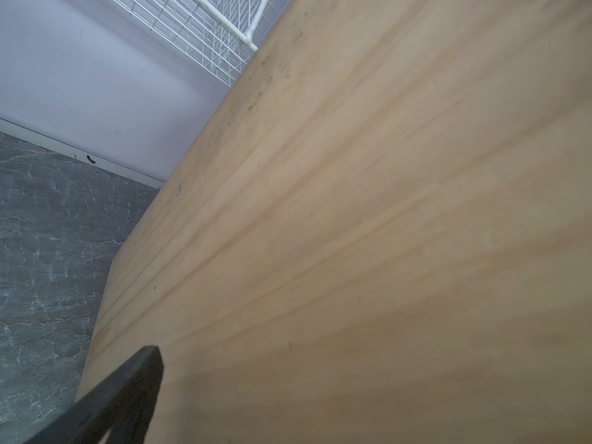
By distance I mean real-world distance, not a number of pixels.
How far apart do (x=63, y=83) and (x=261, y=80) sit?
0.33 metres

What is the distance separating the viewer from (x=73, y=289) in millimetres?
272

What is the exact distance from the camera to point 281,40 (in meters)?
0.13

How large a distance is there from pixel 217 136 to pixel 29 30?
28.6cm

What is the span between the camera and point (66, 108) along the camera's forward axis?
1.033 feet

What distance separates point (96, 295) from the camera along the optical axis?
286 mm

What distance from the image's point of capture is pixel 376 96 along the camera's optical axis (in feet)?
0.21

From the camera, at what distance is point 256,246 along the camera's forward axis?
8.8cm

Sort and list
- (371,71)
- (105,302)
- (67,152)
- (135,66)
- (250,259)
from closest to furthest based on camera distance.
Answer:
(371,71) → (250,259) → (105,302) → (135,66) → (67,152)

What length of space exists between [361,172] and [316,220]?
16 mm

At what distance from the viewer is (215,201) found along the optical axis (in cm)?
12.7

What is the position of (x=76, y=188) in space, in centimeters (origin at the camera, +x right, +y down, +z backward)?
(-30.0, -4.3, -32.0)

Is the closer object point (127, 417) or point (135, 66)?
point (127, 417)

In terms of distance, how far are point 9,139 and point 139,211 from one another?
0.539 ft

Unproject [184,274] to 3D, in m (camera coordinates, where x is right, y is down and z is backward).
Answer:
(-0.060, 0.026, -0.130)

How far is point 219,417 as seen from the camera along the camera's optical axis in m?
0.08

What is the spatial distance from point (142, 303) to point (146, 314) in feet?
0.07

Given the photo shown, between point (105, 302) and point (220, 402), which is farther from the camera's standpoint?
point (105, 302)

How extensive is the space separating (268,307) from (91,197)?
1.244 ft

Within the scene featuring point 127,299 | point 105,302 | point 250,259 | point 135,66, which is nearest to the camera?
point 250,259

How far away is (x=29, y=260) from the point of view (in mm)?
255

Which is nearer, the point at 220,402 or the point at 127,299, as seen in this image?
the point at 220,402

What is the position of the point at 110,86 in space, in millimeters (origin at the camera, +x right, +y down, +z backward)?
(-243, -166, -309)
